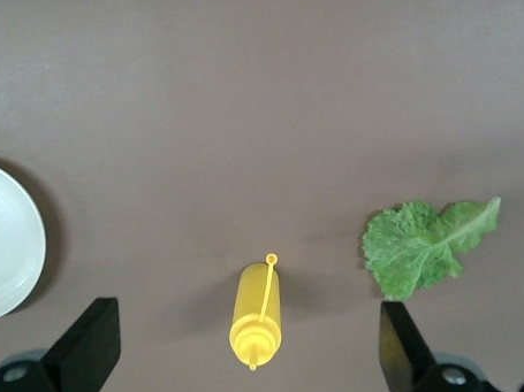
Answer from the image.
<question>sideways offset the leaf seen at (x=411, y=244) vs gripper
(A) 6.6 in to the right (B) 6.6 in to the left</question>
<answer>(A) 6.6 in to the right</answer>
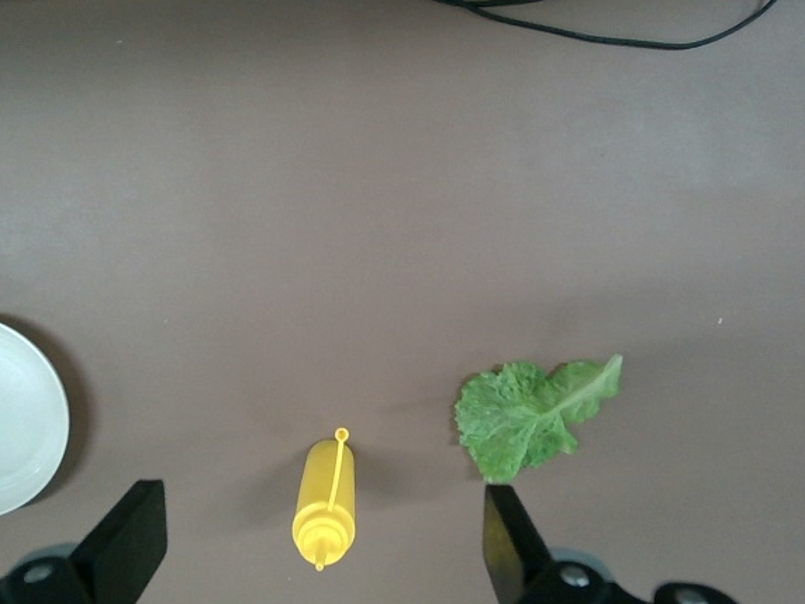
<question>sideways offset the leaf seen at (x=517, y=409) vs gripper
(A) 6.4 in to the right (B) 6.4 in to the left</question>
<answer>(A) 6.4 in to the right</answer>
